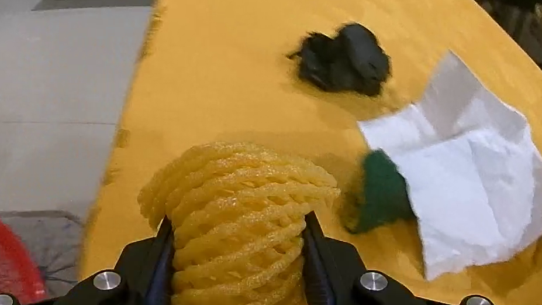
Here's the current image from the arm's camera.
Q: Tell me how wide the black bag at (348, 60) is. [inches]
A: Roughly 2.1 in.
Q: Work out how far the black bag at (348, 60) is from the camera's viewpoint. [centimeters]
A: Roughly 27.3 cm.
